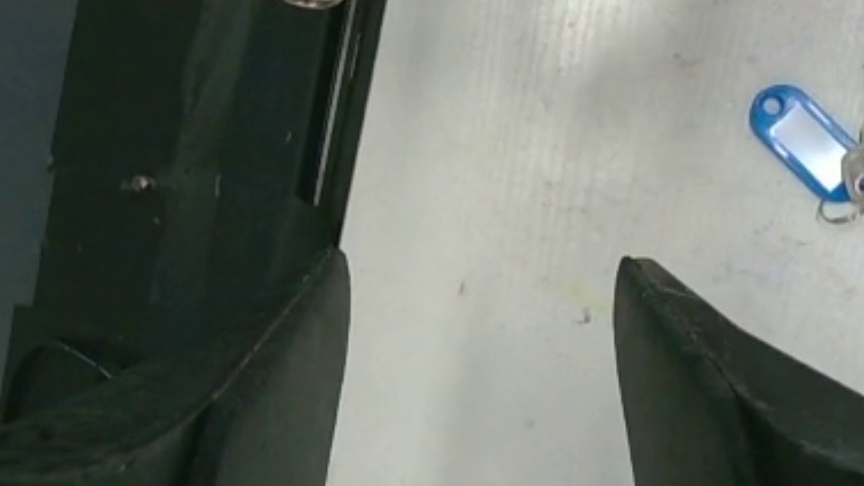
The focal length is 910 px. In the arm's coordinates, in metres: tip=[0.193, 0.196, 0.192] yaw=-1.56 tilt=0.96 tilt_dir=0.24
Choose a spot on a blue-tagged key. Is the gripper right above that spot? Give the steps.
Blue-tagged key: pixel (789, 122)
Where the gripper would land: (647, 246)
Offset right in the image ≈ 0.050 m
Offset up in the image ≈ 0.044 m
Image right, in the arm's axes = (cos(yaw), sin(yaw)) = (cos(-1.56), sin(-1.56)) = (0.011, -1.000)
Image up, in the arm's axes = (-sin(yaw), cos(yaw)) = (1.000, 0.011)
Move = offset right * image right + offset up * image up = 0.050 * (0.011, -1.000) + 0.044 * (1.000, 0.011) = (0.045, -0.050) m
New position = tip + move = (0.193, 0.196) + (0.045, -0.050) = (0.238, 0.146) m
Distance to move = sqrt(0.045^2 + (-0.050)^2) = 0.067 m
Lined up (within 0.02 m)? 0.067 >= 0.02, so no
